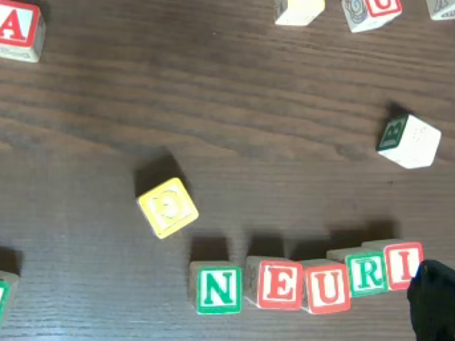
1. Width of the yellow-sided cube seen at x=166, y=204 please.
Looks like 3.1 cm.
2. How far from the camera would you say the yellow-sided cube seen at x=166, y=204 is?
27.9 cm, roughly.
